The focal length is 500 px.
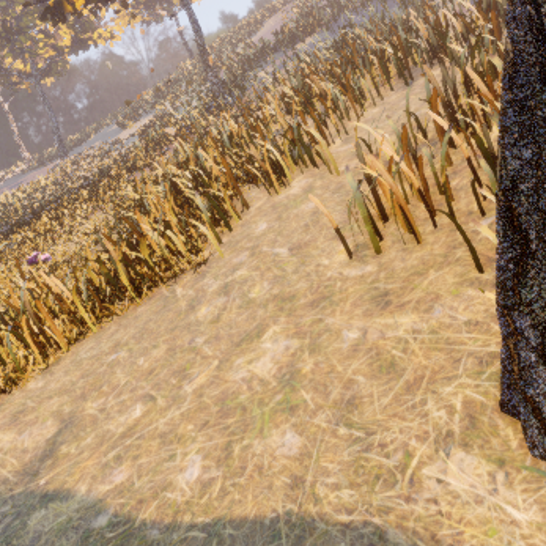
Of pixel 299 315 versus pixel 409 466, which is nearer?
pixel 409 466

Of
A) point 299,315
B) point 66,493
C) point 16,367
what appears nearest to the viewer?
point 66,493

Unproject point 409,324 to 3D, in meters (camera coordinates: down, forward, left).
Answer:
(0.47, 4.70, -1.23)

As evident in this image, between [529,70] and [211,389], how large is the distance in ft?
13.1

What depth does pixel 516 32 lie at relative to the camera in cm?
248

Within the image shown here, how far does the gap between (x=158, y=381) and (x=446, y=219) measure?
3.86 metres

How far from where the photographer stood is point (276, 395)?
15.3 ft

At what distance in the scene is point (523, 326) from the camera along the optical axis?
2.88 m

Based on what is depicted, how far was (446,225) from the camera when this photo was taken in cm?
591

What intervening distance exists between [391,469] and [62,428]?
406 centimetres

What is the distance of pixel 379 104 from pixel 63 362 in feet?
29.1

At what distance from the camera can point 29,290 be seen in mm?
9338

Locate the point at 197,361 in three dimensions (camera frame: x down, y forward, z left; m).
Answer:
(1.02, 5.82, 0.90)

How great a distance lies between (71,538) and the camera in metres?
4.16

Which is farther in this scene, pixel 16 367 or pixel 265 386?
pixel 16 367

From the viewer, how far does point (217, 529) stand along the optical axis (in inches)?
144

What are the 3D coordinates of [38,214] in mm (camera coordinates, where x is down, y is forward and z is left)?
(-2445, 20472, 9898)

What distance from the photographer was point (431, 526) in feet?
9.97

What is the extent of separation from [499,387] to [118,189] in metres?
17.6

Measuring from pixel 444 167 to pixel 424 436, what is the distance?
3152mm

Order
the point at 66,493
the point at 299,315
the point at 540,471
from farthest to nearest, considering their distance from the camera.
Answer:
the point at 299,315
the point at 66,493
the point at 540,471

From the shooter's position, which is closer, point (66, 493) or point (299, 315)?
point (66, 493)

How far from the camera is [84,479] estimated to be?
480cm
